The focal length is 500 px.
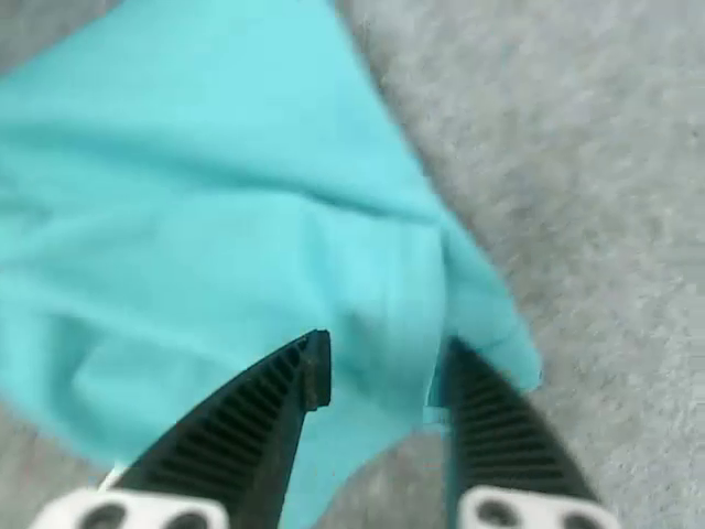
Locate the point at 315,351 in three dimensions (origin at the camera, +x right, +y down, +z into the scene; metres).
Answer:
(-0.012, 0.021, 0.123)

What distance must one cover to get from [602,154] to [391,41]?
0.098m

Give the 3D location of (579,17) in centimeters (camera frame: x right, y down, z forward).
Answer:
(8.4, -9.5, 19.1)

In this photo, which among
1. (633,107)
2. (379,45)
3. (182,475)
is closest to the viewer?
(182,475)

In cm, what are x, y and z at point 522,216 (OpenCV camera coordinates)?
(6.5, -2.0, 20.2)

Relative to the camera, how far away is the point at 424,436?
20.9 cm

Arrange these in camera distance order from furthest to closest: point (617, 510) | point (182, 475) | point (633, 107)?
point (617, 510), point (633, 107), point (182, 475)

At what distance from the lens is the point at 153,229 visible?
0.150 m

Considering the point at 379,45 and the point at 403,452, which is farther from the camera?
the point at 403,452

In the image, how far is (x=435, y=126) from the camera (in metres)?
0.186

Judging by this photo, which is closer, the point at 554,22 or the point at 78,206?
the point at 78,206

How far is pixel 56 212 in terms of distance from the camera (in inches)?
5.72

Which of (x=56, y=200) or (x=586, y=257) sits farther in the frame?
(x=586, y=257)

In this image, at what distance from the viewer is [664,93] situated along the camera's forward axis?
0.676 feet

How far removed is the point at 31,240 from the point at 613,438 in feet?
0.805

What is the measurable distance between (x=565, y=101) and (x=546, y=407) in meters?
0.129

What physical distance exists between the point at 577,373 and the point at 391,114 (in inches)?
5.47

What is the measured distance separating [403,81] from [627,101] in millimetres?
96

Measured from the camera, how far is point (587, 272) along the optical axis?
21.3 cm

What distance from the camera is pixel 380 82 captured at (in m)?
0.178

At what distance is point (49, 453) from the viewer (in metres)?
0.174

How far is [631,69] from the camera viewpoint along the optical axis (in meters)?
0.201

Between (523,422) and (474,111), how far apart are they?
5.06 inches
